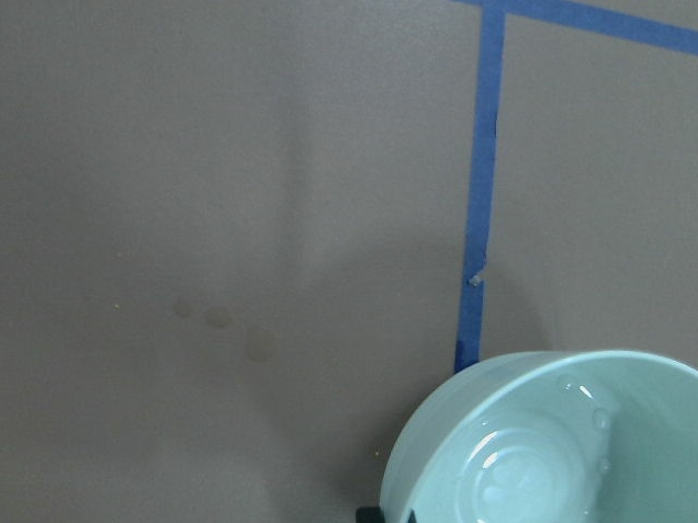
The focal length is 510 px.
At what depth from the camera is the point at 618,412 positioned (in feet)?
0.605

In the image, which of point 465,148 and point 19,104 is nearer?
point 19,104

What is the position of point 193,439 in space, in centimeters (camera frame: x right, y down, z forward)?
(-5.1, 5.8, 16.7)

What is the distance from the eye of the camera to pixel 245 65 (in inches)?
6.44

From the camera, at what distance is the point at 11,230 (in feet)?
0.489

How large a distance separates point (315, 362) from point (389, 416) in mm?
35

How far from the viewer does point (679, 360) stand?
0.723 feet

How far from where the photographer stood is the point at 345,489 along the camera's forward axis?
0.181m

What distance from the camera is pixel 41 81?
149 millimetres

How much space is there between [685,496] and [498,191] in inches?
4.79

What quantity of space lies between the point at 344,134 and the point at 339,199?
0.072ft

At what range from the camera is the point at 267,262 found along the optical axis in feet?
0.556

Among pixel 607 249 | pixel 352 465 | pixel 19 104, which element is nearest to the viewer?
pixel 19 104

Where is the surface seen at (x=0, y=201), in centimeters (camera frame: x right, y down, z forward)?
(-10.1, -1.8, 14.8)

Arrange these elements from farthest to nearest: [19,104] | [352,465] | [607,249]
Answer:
[607,249] > [352,465] > [19,104]

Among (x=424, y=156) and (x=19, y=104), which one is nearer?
(x=19, y=104)

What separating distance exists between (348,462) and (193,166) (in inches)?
4.51

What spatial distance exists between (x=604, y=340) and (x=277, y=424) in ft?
0.446

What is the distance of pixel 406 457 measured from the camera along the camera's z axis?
16.4 cm

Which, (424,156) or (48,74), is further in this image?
(424,156)

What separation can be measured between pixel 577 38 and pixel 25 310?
21.5cm

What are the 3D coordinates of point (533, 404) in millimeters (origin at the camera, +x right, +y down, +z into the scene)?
(67, 52, 184)

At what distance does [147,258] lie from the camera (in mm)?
159
